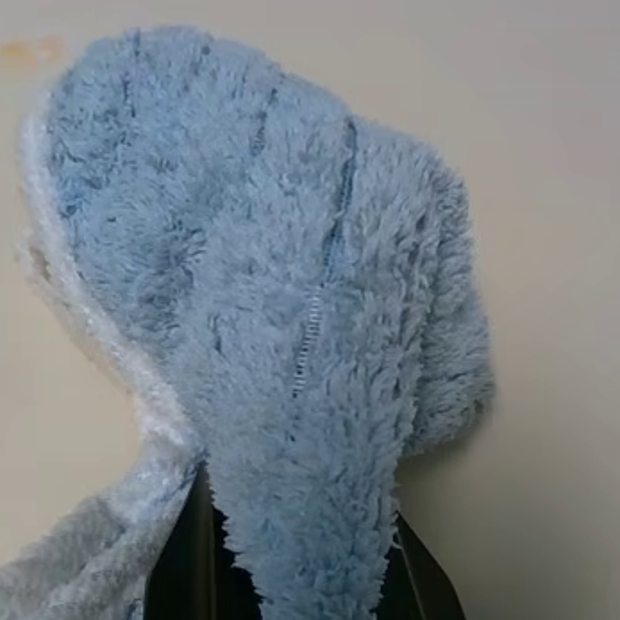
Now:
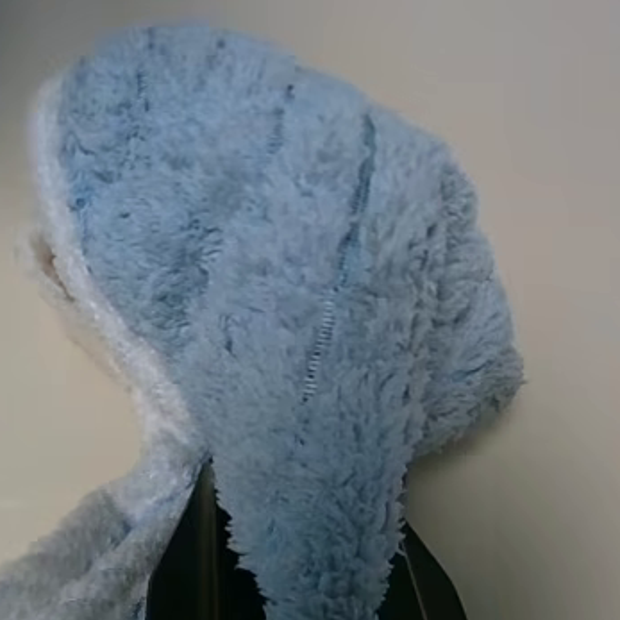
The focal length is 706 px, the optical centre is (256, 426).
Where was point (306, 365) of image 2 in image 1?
moved
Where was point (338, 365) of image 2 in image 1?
moved
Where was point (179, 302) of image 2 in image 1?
moved
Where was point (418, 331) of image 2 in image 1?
moved
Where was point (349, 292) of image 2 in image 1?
moved
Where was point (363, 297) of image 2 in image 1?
moved
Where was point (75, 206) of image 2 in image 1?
moved
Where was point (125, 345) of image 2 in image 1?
moved
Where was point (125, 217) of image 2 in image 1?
moved
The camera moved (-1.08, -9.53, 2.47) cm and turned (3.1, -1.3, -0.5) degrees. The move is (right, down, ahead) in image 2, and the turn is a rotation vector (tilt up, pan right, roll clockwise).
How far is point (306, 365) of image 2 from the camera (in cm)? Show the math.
In image 1: it moved, so can't triangulate
Depth by eye ≈ 10.8 cm
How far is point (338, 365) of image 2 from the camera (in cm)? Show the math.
In image 1: it moved, so can't triangulate
Depth by eye ≈ 10.7 cm
